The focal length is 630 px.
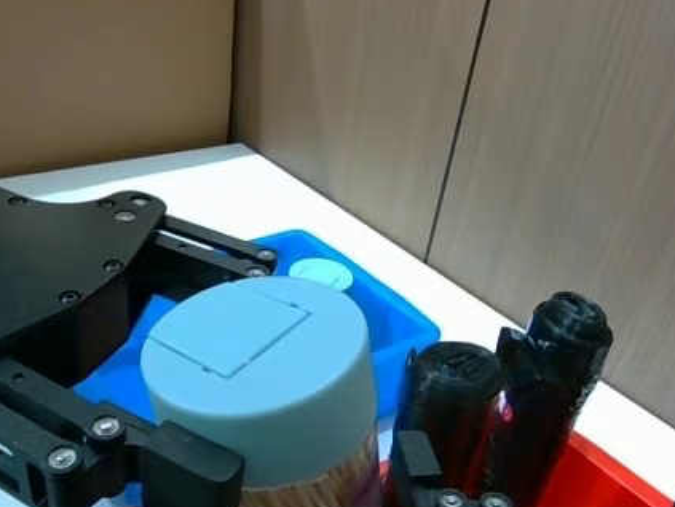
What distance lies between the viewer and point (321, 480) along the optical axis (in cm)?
12.3

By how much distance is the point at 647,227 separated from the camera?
500 millimetres

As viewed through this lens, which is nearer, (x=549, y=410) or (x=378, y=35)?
(x=549, y=410)

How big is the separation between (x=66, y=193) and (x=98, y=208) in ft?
1.99

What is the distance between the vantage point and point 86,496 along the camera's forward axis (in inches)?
4.49

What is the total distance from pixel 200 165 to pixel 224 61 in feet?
0.49

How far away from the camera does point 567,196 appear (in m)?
0.55

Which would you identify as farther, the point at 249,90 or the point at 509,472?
the point at 249,90

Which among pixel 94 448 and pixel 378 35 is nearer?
pixel 94 448

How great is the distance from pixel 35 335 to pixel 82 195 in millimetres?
643

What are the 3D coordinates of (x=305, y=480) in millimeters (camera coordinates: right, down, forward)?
(-6, 44, 120)

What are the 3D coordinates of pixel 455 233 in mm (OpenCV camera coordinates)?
(117, -20, 648)

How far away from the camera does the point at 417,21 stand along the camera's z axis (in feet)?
2.02

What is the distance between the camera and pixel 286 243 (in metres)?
0.56

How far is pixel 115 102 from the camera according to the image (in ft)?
2.56

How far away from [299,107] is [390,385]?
44.0cm

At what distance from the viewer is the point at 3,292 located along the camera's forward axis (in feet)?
0.45

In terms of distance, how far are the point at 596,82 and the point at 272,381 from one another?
0.47 metres

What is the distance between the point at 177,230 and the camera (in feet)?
0.59

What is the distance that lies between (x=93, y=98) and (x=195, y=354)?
72.6 centimetres

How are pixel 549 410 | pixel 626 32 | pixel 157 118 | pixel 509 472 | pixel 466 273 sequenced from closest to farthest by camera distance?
pixel 549 410
pixel 509 472
pixel 626 32
pixel 466 273
pixel 157 118

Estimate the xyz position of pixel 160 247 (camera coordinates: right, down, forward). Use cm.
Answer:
(-5.0, -0.2, 17.4)

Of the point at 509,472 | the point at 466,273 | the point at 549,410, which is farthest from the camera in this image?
the point at 466,273
